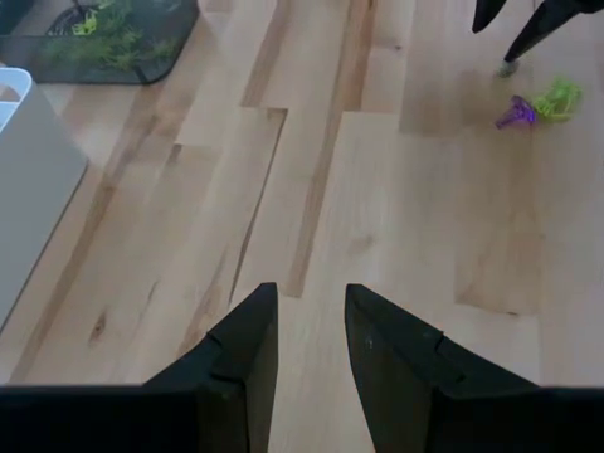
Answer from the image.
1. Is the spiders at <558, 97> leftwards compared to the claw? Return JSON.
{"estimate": false}
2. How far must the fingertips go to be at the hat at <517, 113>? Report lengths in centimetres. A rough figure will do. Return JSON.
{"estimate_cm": 26}
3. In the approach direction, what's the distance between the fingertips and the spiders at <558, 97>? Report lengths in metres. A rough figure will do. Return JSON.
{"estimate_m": 0.20}
